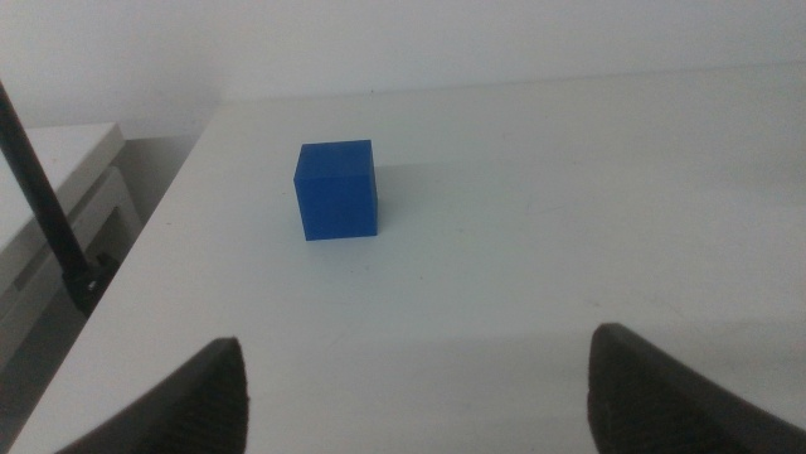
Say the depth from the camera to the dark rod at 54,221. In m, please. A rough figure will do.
Its depth is about 0.40 m.
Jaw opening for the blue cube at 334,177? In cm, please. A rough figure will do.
Somewhere near 5 cm.
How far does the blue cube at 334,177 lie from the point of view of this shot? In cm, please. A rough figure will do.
Maybe 37 cm.
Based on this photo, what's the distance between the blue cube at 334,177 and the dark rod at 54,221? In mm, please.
204 mm or so.
